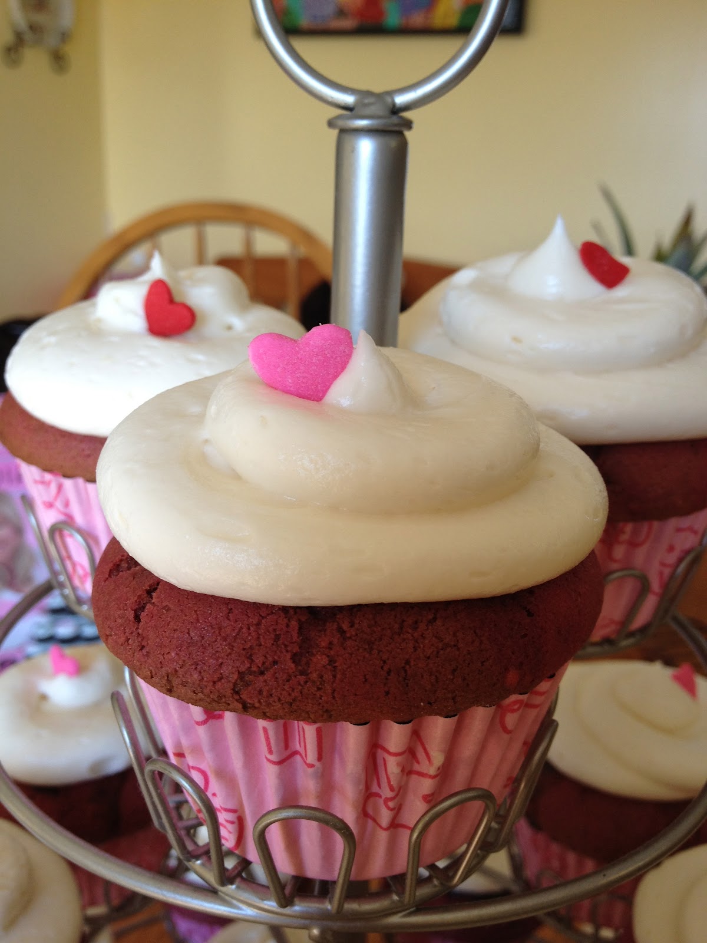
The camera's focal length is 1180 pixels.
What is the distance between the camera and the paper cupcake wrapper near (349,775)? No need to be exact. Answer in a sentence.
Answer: The photo places the paper cupcake wrapper near (349,775) at a depth of 0.17 metres.
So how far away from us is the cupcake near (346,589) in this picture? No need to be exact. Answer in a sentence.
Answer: The cupcake near (346,589) has a depth from the camera of 0.15 metres.
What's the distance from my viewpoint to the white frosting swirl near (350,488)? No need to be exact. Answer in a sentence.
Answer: In camera coordinates, the white frosting swirl near (350,488) has a depth of 0.16 metres.
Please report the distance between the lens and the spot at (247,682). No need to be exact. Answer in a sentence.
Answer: The photo places the spot at (247,682) at a depth of 0.16 metres.
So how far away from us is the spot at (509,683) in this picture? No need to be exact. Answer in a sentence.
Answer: Seen from the camera, the spot at (509,683) lies at a depth of 0.16 metres.
